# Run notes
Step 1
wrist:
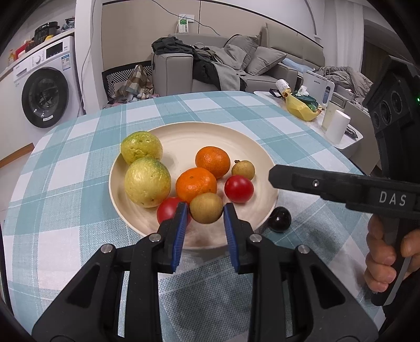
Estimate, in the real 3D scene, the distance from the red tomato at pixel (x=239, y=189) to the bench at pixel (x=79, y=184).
The 3D distance between the red tomato at pixel (x=239, y=189) and the bench at pixel (x=79, y=184) comes to 24.1 centimeters.
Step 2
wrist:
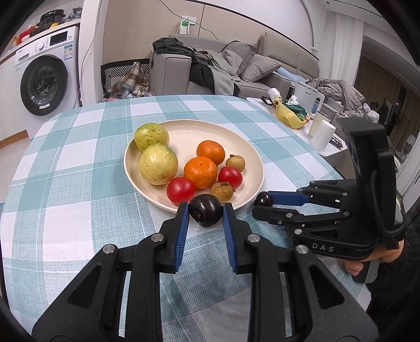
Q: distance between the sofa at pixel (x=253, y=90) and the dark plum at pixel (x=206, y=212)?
A string stretched from the sofa at pixel (x=253, y=90) to the dark plum at pixel (x=206, y=212) would measure 155.1 centimeters.
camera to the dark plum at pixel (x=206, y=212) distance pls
The distance from the camera to the dark plum at pixel (x=206, y=212) is 9.9 centimeters.
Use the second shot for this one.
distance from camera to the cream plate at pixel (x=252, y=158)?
Measured from the camera, the cream plate at pixel (x=252, y=158) is 27.8 centimeters away.
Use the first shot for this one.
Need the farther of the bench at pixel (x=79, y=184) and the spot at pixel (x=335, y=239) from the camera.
As for the bench at pixel (x=79, y=184) and the spot at pixel (x=335, y=239), the farther away is the bench at pixel (x=79, y=184).
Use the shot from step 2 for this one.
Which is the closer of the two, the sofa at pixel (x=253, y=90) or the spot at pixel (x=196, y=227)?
Between the sofa at pixel (x=253, y=90) and the spot at pixel (x=196, y=227), the lens is nearest to the spot at pixel (x=196, y=227).
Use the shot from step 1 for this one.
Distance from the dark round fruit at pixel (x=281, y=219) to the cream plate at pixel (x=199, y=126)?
The direct distance between the cream plate at pixel (x=199, y=126) and the dark round fruit at pixel (x=281, y=219) works out to 20.3 centimeters.
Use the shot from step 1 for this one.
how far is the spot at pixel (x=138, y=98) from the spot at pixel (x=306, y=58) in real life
The Euclidean distance from the spot at pixel (x=306, y=58) to the spot at pixel (x=138, y=98) measures 270.3 centimeters.
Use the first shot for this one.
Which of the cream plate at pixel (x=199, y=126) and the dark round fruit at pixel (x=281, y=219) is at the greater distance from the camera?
Measured from the camera, the farther of the cream plate at pixel (x=199, y=126) and the dark round fruit at pixel (x=281, y=219) is the cream plate.
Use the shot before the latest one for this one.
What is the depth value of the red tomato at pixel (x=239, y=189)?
The z-distance from the camera to the red tomato at pixel (x=239, y=189) is 17.6 centimeters.
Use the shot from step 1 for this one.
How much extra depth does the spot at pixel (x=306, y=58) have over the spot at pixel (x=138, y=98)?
The spot at pixel (x=306, y=58) is more remote from the camera than the spot at pixel (x=138, y=98) by 50.1 centimeters.
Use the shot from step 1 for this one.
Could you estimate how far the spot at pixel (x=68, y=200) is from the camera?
Measured from the camera, the spot at pixel (x=68, y=200) is 17.5 centimeters away.
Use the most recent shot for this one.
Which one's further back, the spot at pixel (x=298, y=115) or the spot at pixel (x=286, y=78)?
In terms of distance to the camera, between the spot at pixel (x=298, y=115) and the spot at pixel (x=286, y=78) the larger belongs to the spot at pixel (x=286, y=78).
